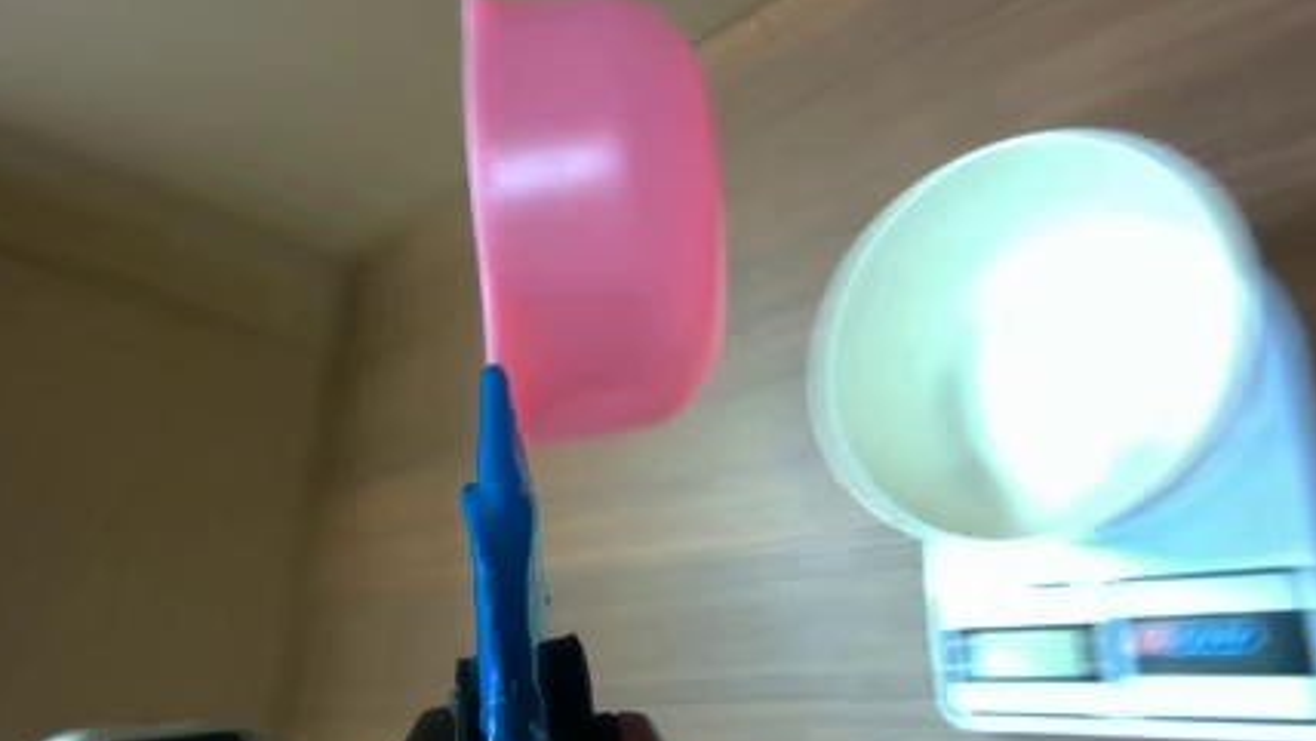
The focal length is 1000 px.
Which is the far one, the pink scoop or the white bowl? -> the white bowl
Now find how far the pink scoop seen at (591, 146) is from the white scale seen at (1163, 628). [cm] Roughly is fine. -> 38 cm
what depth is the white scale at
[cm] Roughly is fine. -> 39 cm
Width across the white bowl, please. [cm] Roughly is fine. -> 17 cm
